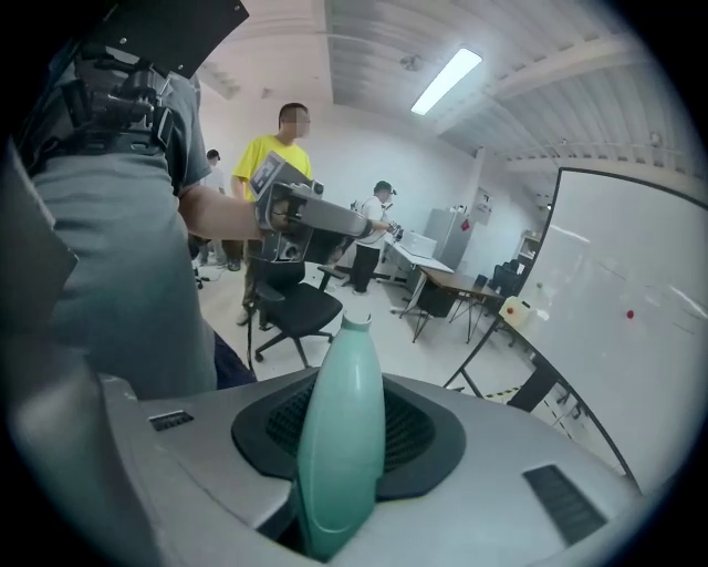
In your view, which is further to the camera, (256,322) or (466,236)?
(466,236)

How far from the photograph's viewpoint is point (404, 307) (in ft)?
9.956

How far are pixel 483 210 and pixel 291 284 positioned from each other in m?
4.522

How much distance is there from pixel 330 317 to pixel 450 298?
8.155 ft

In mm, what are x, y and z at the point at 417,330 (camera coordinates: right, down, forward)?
(1044, 788, 2381)

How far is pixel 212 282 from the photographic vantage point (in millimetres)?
2320

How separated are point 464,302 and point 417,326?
8.014 feet

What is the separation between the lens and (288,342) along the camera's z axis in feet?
5.615

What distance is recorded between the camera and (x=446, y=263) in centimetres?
314.1

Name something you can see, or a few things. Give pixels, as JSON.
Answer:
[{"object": "green handle", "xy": [340, 420]}]

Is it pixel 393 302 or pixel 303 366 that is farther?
pixel 393 302

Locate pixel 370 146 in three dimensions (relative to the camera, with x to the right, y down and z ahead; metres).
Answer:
(0.439, -2.677, 2.904)

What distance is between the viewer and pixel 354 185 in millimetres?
3211

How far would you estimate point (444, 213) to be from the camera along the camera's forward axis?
3.000 m

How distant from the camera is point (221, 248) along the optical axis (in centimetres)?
285.1

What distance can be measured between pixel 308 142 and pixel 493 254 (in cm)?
531.5

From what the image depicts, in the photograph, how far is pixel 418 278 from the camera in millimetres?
3525
